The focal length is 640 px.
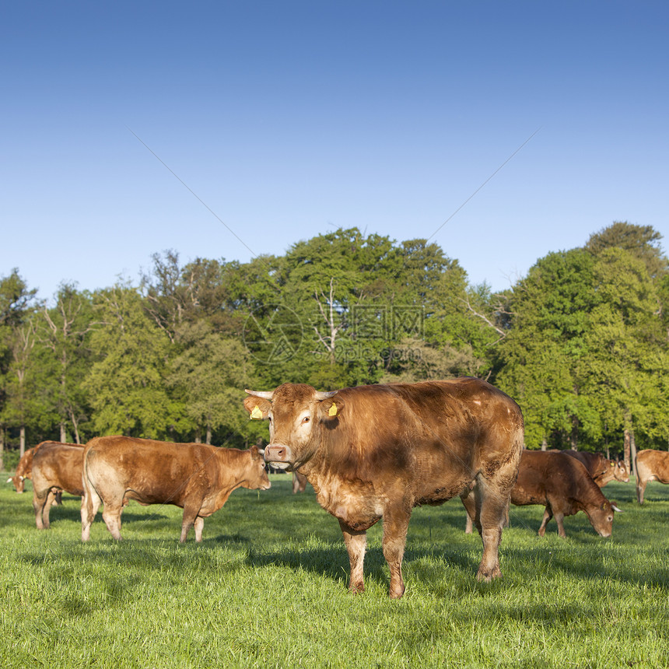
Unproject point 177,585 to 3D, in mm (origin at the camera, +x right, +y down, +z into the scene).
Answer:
(-1622, 2596, 6613)

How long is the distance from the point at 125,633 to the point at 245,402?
9.16ft

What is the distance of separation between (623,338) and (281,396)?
48.1 metres

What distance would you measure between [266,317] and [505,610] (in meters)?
60.9

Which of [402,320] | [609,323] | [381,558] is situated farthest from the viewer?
[402,320]

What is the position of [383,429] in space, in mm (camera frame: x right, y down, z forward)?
(535, 1024, 6922)

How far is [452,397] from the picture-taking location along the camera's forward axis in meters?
7.68

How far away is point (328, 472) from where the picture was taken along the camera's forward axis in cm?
687

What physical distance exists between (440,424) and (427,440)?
1.01 feet

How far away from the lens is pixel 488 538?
754 cm

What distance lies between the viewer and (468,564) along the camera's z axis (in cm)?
816

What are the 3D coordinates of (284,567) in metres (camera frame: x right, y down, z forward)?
(-0.60, 2.77, 7.60)

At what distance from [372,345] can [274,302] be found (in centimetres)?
1142

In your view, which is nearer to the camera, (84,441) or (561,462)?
(561,462)

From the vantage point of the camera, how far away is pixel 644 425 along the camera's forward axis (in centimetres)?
4475

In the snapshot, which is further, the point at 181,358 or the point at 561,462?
the point at 181,358

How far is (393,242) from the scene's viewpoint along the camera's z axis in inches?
2857

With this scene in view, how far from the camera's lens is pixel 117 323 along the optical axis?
200 feet

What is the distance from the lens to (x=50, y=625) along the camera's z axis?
5359 mm

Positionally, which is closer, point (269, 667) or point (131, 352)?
point (269, 667)

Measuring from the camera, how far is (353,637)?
518 cm

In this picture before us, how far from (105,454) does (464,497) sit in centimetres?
841

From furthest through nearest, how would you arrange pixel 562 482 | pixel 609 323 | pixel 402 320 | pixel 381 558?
pixel 402 320, pixel 609 323, pixel 562 482, pixel 381 558
